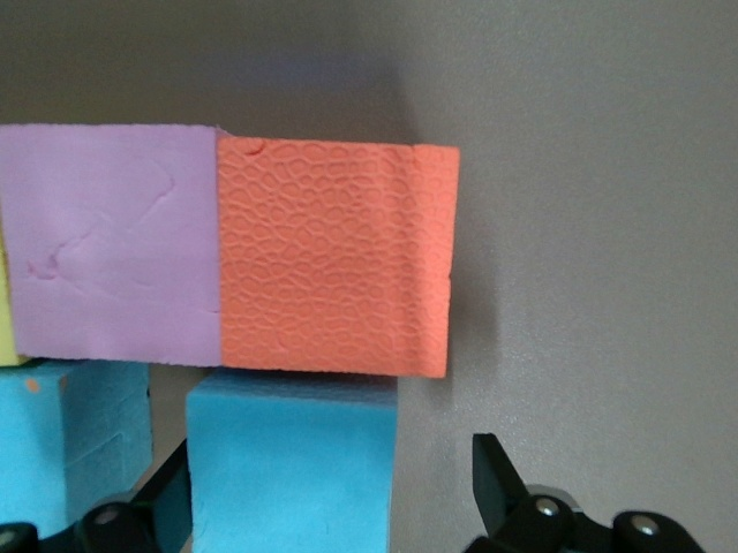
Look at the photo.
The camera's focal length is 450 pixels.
> If the picture were mirrored horizontally, on which side of the purple block @ <111, 204> would the orange block @ <337, 229> show up, right or left?
left
> Always grabbing the leftmost remaining item in view, which of the purple block @ <111, 204> or the orange block @ <337, 229> gets picked second?
the orange block
